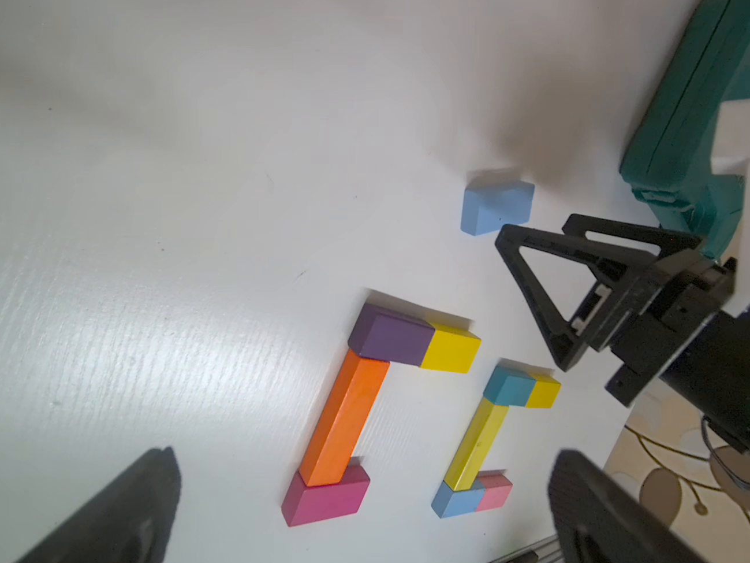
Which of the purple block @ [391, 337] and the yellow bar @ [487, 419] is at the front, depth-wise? The purple block
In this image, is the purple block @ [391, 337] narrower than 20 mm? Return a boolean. False
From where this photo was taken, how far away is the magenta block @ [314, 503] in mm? ~261 mm
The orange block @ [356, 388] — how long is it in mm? ~89 mm
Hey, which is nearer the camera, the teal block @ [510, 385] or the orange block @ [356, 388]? The orange block
